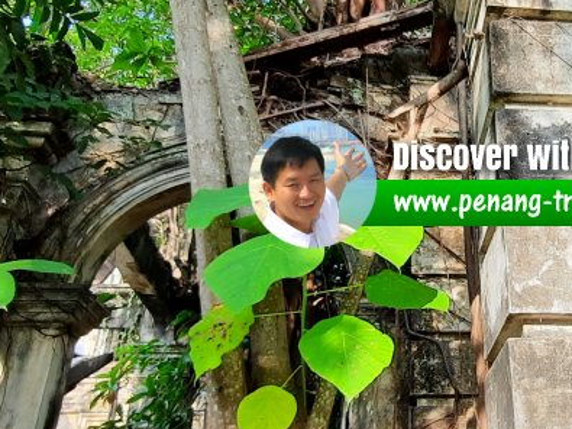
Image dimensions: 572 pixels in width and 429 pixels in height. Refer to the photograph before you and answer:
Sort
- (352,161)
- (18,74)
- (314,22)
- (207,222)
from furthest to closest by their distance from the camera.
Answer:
(314,22), (18,74), (352,161), (207,222)

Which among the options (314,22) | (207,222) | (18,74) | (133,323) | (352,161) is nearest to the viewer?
(207,222)

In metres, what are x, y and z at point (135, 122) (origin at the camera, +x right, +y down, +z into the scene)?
(-0.84, -0.57, 4.71)

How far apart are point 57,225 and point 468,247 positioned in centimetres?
278

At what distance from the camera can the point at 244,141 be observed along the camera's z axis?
1.82 m

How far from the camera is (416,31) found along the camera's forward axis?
4491 mm

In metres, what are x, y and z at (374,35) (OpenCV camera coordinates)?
(0.58, -1.13, 4.40)

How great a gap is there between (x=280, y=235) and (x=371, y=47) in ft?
10.6

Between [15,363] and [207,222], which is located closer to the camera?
[207,222]

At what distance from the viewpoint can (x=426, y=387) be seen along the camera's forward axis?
130 inches

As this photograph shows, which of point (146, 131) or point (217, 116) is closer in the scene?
point (217, 116)

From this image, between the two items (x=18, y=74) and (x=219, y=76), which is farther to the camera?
(x=18, y=74)

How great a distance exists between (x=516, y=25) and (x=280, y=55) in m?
2.54

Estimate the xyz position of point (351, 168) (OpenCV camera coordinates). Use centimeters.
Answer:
(17, -11, 172)

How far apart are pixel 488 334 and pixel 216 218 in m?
0.89

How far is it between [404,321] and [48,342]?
2.07 m

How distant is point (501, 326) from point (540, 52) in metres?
0.87

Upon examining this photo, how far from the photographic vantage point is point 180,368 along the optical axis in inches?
236

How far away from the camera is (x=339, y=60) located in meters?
4.54

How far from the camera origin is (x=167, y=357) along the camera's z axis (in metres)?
6.76

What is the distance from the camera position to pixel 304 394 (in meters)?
1.67

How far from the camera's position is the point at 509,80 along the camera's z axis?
79.0 inches

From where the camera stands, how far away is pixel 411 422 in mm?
3239
